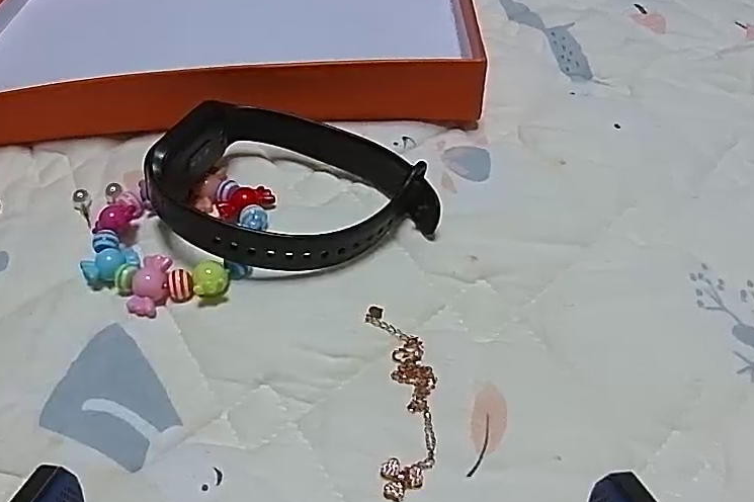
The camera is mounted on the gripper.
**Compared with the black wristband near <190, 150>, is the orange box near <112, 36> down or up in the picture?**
up

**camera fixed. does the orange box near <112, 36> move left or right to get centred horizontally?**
right

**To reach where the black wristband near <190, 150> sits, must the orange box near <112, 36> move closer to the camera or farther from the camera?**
closer

